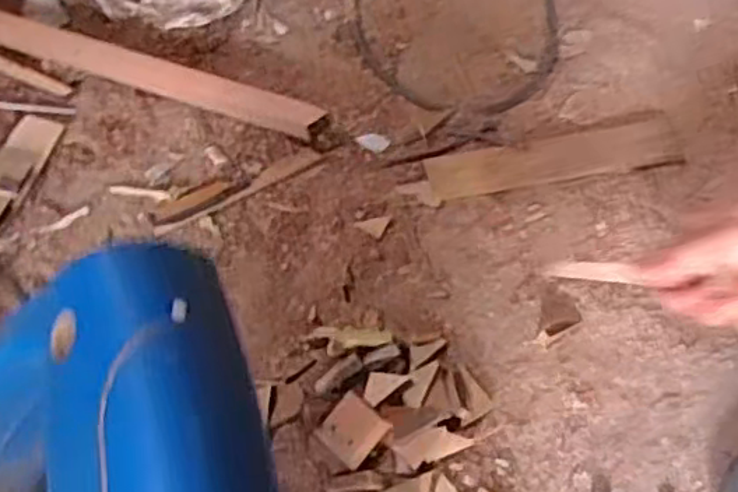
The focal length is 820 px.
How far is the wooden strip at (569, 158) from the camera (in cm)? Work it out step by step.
Endpoints: (427, 182), (675, 139)
Actual size ≈ 18.7 cm
Apparent size = √((675 − 427)² + (182 − 139)²) = 252 px
Depth = focal length × actual size ÷ apparent size = 820 × 18.7 ÷ 252 = 60.8 cm
